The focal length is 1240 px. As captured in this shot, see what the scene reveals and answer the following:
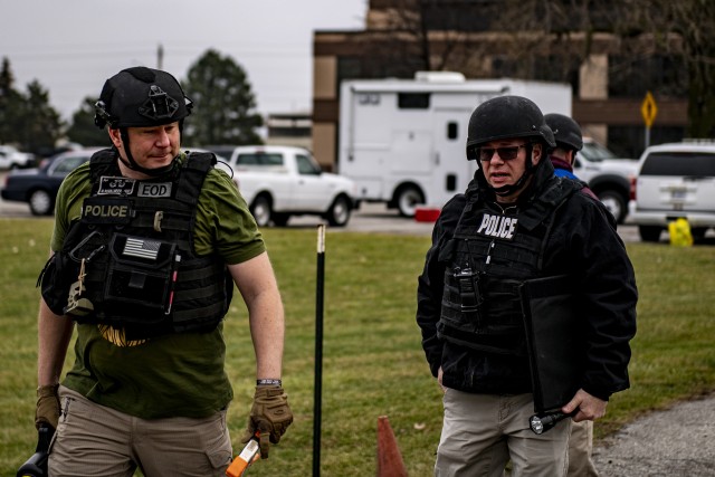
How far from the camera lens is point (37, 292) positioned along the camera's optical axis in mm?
14820

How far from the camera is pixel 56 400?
412 cm

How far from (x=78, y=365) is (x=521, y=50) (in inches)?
1072

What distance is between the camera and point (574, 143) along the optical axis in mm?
5840

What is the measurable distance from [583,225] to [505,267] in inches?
11.3

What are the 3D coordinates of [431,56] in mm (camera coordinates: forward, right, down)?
(55625, 3332, -8168)

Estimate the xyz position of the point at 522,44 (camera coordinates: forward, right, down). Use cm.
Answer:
(3044, 404, -477)

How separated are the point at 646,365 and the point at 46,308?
6379 millimetres

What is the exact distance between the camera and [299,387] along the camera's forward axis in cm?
948

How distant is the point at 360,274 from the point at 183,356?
12313 mm

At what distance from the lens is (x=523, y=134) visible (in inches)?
162

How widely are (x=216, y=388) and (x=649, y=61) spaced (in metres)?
42.9

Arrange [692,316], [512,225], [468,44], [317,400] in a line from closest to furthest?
[512,225], [317,400], [692,316], [468,44]

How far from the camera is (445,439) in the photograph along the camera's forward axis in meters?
4.29

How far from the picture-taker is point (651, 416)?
7805 mm

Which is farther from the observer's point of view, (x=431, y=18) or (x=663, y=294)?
(x=431, y=18)

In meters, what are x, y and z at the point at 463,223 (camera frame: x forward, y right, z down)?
(4.24, 0.36, -0.05)

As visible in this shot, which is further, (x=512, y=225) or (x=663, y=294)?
(x=663, y=294)

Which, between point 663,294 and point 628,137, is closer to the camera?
point 663,294

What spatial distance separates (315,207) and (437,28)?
105 feet

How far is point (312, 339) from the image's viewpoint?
1180 centimetres

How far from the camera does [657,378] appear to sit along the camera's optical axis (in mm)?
9016

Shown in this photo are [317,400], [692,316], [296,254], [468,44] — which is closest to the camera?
[317,400]
